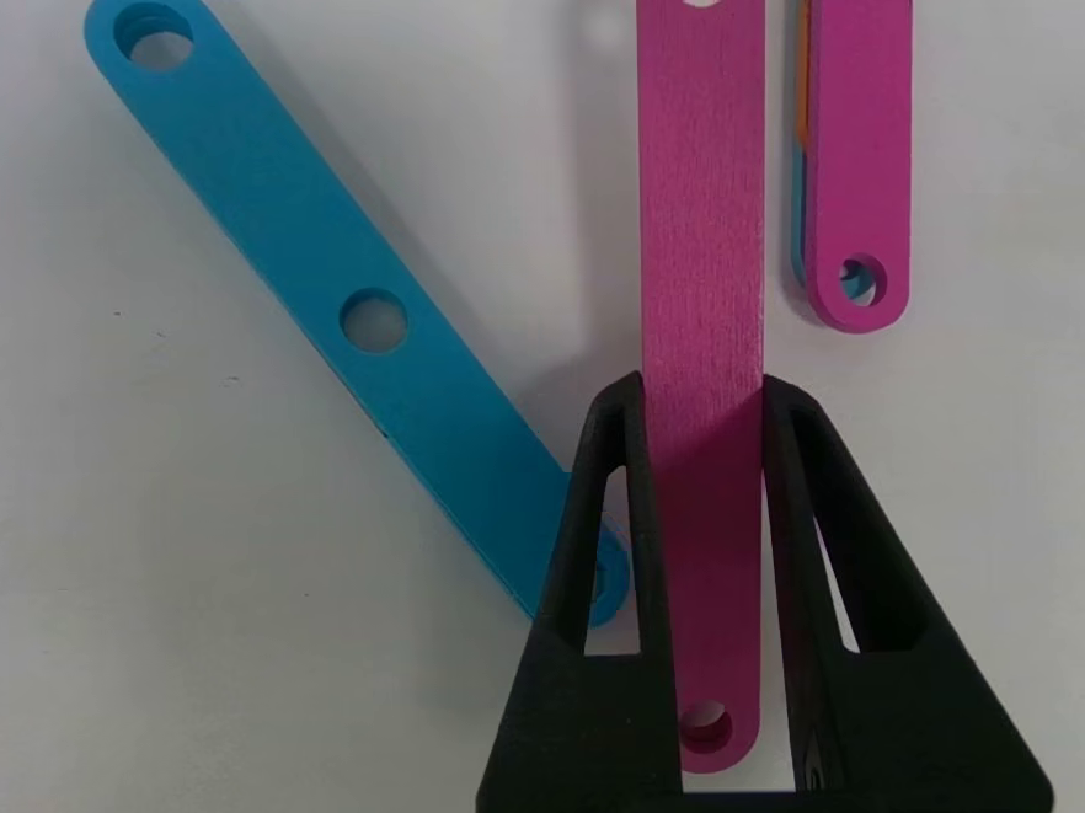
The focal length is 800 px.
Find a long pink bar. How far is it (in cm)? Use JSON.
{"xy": [703, 186], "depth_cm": 11.0}
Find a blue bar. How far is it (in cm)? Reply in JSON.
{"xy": [337, 309], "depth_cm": 12.0}
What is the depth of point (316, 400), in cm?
12.4
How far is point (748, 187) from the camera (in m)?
0.111
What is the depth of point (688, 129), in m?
0.108
